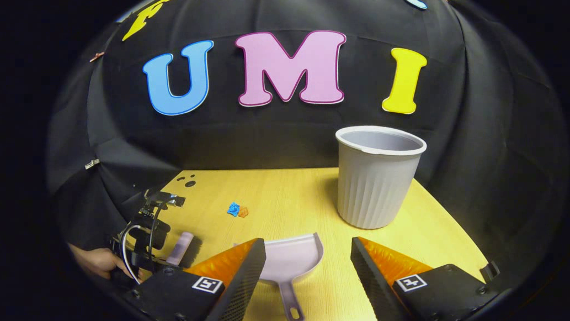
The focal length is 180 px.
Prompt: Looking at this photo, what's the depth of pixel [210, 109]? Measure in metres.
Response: around 0.590 m

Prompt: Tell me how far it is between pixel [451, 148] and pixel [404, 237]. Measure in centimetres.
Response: around 58.7 cm

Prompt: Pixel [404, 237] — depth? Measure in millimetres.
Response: around 324 mm

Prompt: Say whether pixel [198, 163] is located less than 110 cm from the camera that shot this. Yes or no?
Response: yes

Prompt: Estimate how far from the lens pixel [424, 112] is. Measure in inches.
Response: around 20.2 in

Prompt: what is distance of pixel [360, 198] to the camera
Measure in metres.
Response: around 0.354 m

